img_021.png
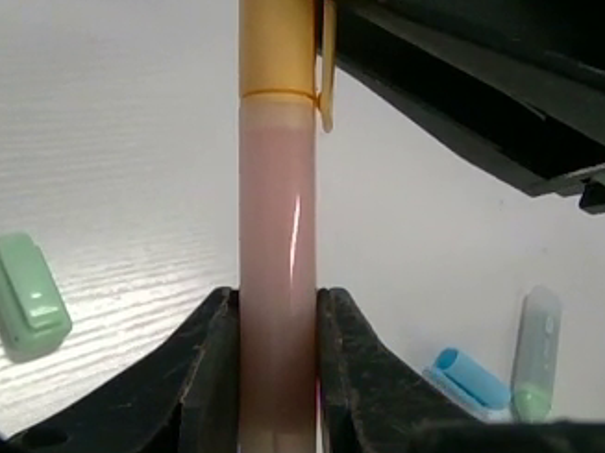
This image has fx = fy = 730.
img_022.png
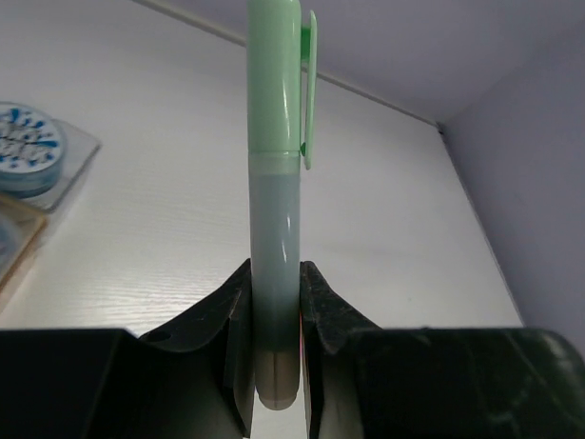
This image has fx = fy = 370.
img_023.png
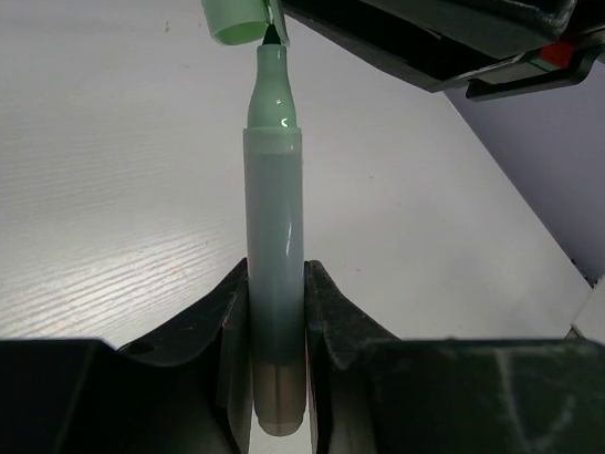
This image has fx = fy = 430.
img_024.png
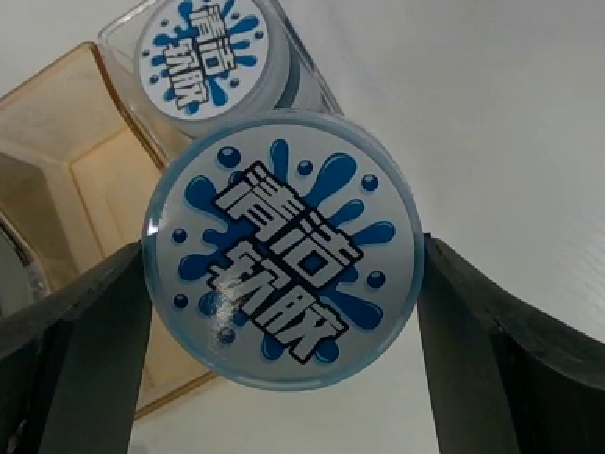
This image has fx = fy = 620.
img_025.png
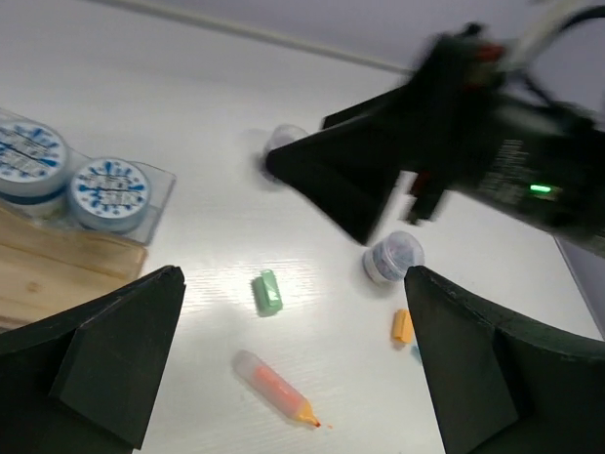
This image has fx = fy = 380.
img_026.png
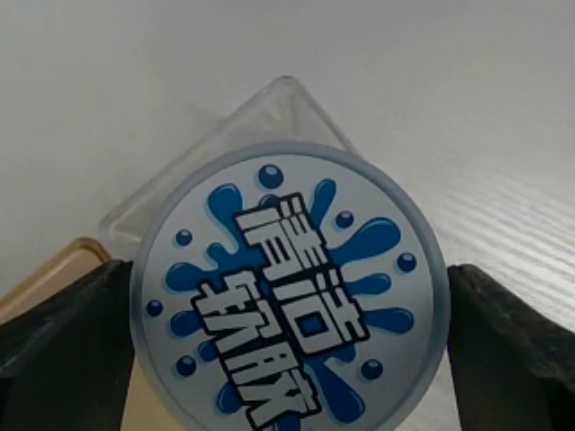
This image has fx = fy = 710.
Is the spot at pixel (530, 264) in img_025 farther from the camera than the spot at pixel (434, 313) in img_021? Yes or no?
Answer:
Yes.
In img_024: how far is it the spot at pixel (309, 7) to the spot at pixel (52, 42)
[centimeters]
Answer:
16.0 cm.
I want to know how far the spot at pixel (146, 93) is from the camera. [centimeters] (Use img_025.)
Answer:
46.6 cm.
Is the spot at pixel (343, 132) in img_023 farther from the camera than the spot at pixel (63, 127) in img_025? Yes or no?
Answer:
Yes.
